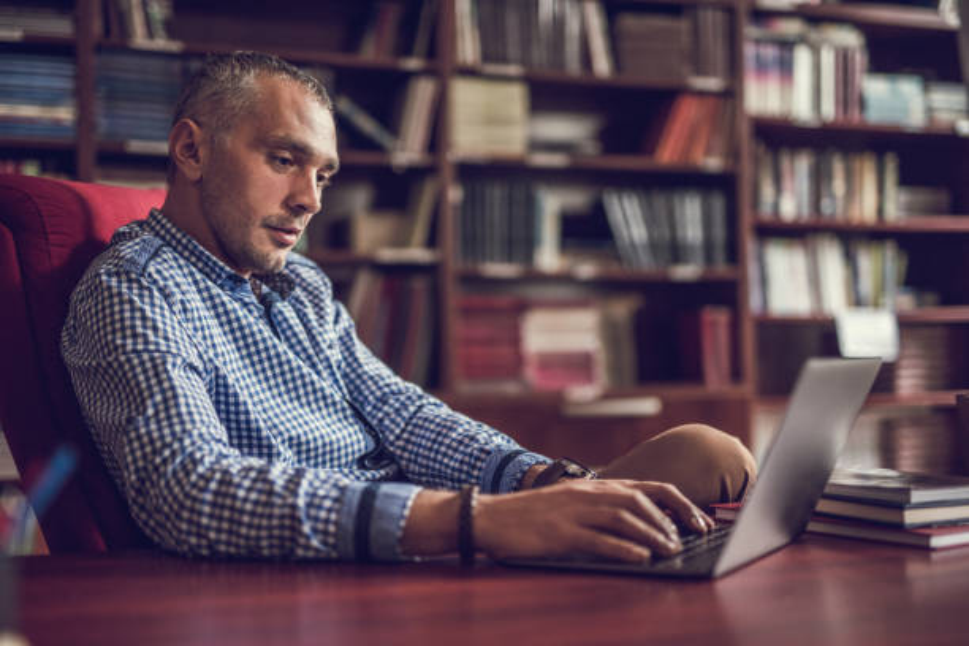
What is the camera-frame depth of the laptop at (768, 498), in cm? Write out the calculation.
Opposite edges: (570, 570), (878, 360)
Real size across the line of sight ≈ 31.5 cm
Size in the image = √((878 − 570)² + (570 − 360)²) = 373 px
Focal length ≈ 940 px
Distance = focal length × real size / size in the image = 940 × 31.5 / 373 = 79.4 cm
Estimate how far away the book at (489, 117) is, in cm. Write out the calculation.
Opposite edges: (488, 79), (488, 157)
Real size across the line of sight ≈ 24.9 cm
Size in the image = 157 − 79 = 78 px
Distance = focal length × real size / size in the image = 940 × 24.9 / 78 = 300.1 cm
